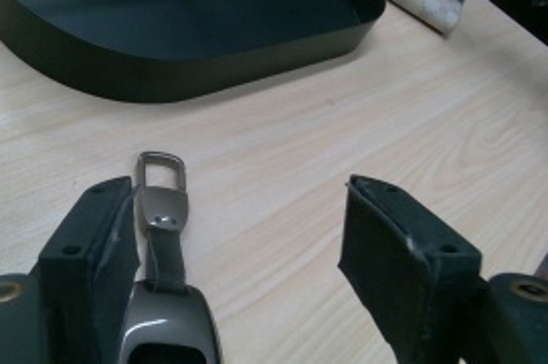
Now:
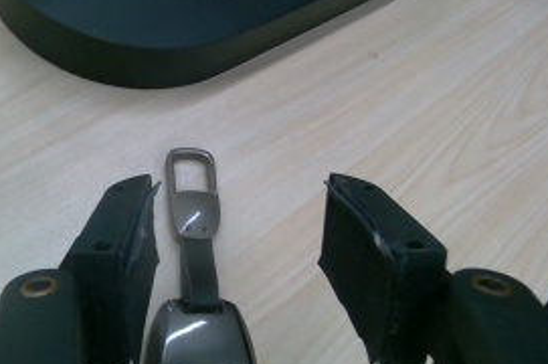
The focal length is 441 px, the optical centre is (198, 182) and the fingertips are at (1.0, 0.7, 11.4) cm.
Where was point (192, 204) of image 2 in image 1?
[162, 198]
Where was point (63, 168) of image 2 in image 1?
[36, 157]
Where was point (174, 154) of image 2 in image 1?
[146, 156]
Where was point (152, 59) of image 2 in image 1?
[132, 68]
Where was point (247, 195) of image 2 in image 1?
[215, 202]
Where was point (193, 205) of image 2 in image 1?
[162, 199]
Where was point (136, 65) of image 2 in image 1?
[114, 75]
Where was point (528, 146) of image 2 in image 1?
[470, 191]
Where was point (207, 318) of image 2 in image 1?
[172, 299]
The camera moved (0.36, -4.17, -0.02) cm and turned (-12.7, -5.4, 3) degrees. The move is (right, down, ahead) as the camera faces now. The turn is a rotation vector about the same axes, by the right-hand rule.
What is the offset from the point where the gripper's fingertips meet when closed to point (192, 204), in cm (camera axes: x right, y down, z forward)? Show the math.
Same point in image 1: (162, 198)
Lens distortion: small
With the camera's turn undone = (162, 198) rotated by (12.7, 5.4, -3) degrees = (202, 100)
Parallax in y = 100 - 204 = -104 px
Pixels from centre = 100 - 182 = -82 px
Depth = (focal length * move down - pixels from centre * move ahead) / parallax = (441 * (-4.17) - (-82) * (-0.02)) / (-104) = (-1838.97 - 1.64) / (-104) = -1840.61 / (-104) = 17.7 cm
Right of the camera = (x - centre x) * depth / focal length = (192 - 198) * 17.7 / 441 = -0.2 cm
Down from the camera = (y - centre y) * depth / focal length = (204 - 182) * 17.7 / 441 = 0.9 cm
From the fingertips = (right, down, depth) - fingertips = (-0.2, 0.9, 17.7) - (1.0, 0.7, 11.4) = (-1.2, 0.2, 6.3) cm
Would the fingertips close on that exact spot? no
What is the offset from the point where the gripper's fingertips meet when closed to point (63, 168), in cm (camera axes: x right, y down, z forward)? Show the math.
Same point in image 1: (36, 157)
Lens distortion: small
With the camera's turn undone = (36, 157) rotated by (12.7, 5.4, -3) degrees = (73, 66)
Parallax in y = 66 - 168 = -102 px
Pixels from centre = 66 - 182 = -116 px
Depth = (focal length * move down - pixels from centre * move ahead) / parallax = (441 * (-4.17) - (-116) * (-0.02)) / (-102) = (-1838.97 - 2.32) / (-102) = -1841.29 / (-102) = 18.1 cm
Right of the camera = (x - centre x) * depth / focal length = (63 - 198) * 18.1 / 441 = -5.5 cm
Down from the camera = (y - centre y) * depth / focal length = (168 - 182) * 18.1 / 441 = -0.6 cm
From the fingertips = (right, down, depth) - fingertips = (-5.5, -0.6, 18.1) - (1.0, 0.7, 11.4) = (-6.5, -1.3, 6.7) cm
Would the fingertips close on that exact spot? no
